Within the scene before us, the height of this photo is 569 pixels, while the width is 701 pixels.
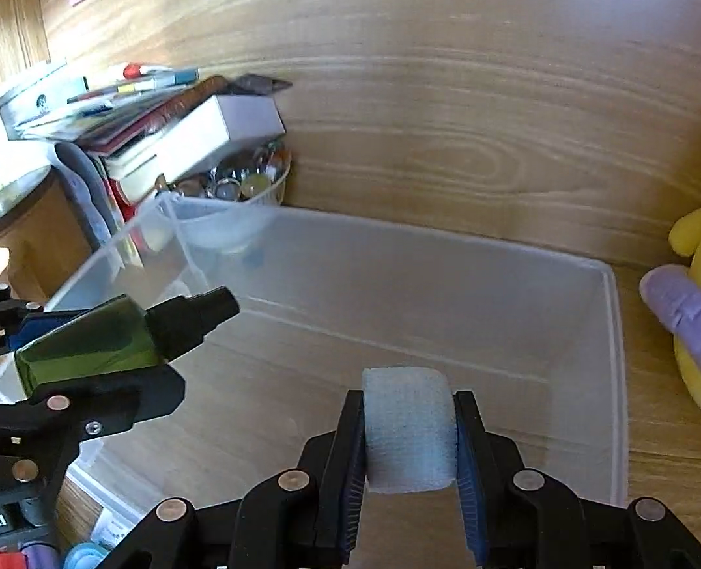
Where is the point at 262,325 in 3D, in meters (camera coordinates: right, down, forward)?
(-0.056, 0.025, 0.250)

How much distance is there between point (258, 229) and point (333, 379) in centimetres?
9.2

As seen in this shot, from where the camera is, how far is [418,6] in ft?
0.681

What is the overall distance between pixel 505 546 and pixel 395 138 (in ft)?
0.876

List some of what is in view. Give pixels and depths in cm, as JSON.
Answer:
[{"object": "bin", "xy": [610, 370], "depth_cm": 11.5}, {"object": "white bandage roll", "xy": [408, 426], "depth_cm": 10.0}]

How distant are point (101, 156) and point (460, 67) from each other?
25.9cm

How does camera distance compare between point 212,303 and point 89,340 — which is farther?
point 212,303

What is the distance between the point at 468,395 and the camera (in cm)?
10.8

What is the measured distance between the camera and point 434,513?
6.03 inches

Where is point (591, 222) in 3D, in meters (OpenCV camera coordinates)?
(0.172, -0.048, 0.251)

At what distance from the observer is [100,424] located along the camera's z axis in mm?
98

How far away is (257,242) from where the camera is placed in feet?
0.743

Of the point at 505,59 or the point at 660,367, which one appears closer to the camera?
the point at 660,367

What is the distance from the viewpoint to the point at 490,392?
19.6cm

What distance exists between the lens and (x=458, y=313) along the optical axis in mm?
202

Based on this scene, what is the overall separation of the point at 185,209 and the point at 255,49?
14.2 centimetres

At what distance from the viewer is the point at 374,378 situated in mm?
114
